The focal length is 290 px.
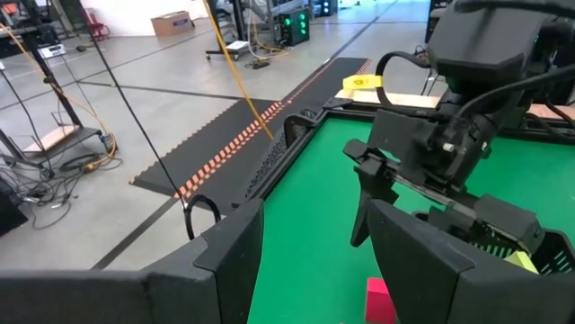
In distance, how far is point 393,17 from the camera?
16.755 ft

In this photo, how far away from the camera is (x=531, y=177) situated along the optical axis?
0.454m

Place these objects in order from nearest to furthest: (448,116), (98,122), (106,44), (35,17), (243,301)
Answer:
(243,301)
(448,116)
(35,17)
(98,122)
(106,44)

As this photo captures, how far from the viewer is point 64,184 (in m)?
2.121

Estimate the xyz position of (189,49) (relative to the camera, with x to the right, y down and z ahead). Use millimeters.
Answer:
(-1725, -1964, 4957)

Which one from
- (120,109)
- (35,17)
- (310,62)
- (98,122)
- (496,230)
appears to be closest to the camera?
(496,230)

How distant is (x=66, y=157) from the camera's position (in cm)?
238.7

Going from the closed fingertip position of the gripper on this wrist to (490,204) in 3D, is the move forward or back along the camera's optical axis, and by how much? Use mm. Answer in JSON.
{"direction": "forward", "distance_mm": 95}

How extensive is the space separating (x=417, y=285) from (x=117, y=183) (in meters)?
2.348

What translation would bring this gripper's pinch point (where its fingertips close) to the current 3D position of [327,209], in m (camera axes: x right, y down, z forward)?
(0.048, 0.049, 0.342)

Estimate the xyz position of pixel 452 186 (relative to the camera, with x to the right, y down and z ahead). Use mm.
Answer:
(137, 18, 244)

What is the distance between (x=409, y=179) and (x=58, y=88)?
3.031m

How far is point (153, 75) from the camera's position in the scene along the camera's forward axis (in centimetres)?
404.3

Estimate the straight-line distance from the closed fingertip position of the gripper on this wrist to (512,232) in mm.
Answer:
158

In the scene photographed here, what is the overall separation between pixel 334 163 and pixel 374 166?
25.6cm

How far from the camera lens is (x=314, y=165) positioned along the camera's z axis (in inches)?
21.55

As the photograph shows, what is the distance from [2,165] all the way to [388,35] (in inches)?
183.85

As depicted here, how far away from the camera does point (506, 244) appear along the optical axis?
0.736 feet

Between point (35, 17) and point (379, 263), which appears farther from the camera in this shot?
point (35, 17)

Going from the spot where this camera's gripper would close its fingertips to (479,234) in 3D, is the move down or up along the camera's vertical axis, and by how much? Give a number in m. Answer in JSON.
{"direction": "down", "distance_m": 0.036}

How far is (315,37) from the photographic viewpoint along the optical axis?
4.703 metres

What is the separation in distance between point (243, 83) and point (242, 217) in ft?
11.436

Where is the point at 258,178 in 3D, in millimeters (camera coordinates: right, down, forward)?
(-62, 27, 575)

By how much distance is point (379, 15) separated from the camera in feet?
17.287

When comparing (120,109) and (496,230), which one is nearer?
(496,230)

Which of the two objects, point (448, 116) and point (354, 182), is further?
point (354, 182)

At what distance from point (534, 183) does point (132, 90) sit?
4.059 meters
